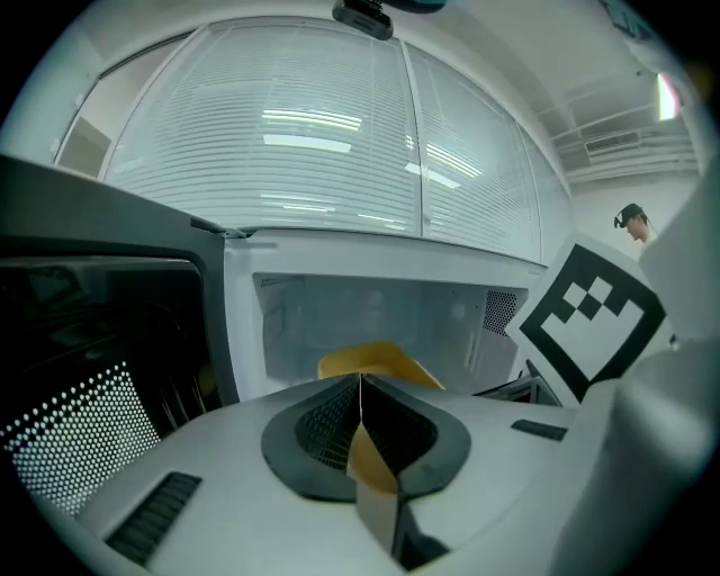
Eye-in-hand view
**Question:** What depth does the camera see the point at (x=429, y=154) at? Measure in cm. Tell me briefly.
**Answer:** Roughly 47.0 cm.

**Question:** How far are the point at (x=478, y=365) and the yellow container seen at (x=378, y=359) from each other? Measure in cm. Tell me briefly.
**Answer:** Looks like 15.9 cm.

**Question:** Quick one: the point at (x=412, y=141) nearer the lens than the yellow container seen at (x=378, y=359)?
**Answer:** no

**Question:** From the camera's point of view, is the point at (x=478, y=365) or the point at (x=244, y=178) farther away? Tell me briefly.
**Answer:** My answer is the point at (x=244, y=178).

**Question:** Tell me the distance from the viewpoint to the point at (x=333, y=298). Measure in cm. Tell me briefly.
**Answer:** Approximately 37.8 cm.

**Question:** camera to the point at (x=484, y=288) distance pls
Measure in cm. Tell me briefly.
**Answer:** The depth is 21.9 cm.

